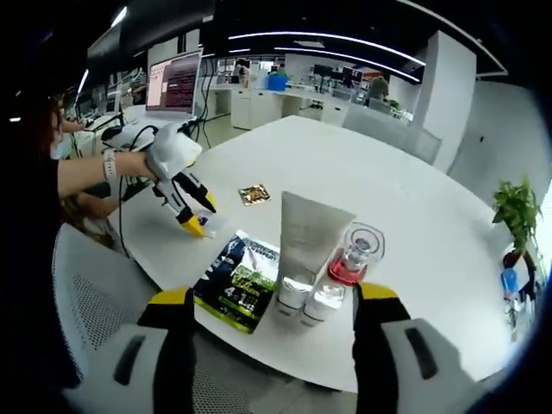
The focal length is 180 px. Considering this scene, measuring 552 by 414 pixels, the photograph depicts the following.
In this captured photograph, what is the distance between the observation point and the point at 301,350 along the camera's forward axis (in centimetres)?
18.7

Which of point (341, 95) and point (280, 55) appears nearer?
point (341, 95)

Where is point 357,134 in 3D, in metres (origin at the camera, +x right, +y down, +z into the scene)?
(0.500, -0.437, 0.950)

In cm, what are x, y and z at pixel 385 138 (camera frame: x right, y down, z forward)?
(73.8, -45.2, 97.8)

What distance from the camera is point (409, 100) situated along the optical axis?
315.5 centimetres

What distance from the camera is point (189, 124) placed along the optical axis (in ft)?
1.593

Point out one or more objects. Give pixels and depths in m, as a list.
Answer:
- tube [304,250]: 0.157 m
- counter [414,198]: 0.483 m
- pouch [241,278]: 0.267 m
- sachet [254,195]: 0.428 m
- bottle [352,259]: 0.143 m

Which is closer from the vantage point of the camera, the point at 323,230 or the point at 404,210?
the point at 323,230

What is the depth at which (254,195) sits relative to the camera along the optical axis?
0.429m

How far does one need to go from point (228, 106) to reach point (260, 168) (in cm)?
348.1

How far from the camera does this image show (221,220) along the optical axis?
36.0 centimetres

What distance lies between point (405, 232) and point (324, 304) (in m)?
0.363

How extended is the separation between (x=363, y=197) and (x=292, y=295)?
39.6cm

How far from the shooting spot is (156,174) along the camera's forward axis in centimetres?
24.0

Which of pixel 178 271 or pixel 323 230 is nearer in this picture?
pixel 323 230

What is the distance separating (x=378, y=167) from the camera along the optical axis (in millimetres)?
619

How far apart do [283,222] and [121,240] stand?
1.226ft

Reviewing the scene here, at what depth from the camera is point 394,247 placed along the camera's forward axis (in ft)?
1.077
